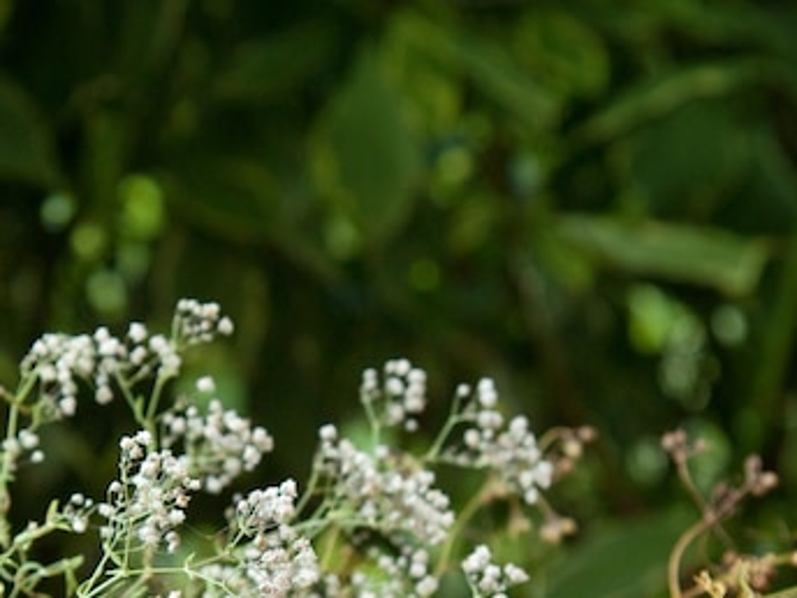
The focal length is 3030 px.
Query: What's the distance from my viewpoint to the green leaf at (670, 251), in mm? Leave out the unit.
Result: 1381
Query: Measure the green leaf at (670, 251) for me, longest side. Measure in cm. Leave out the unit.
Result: 9.5
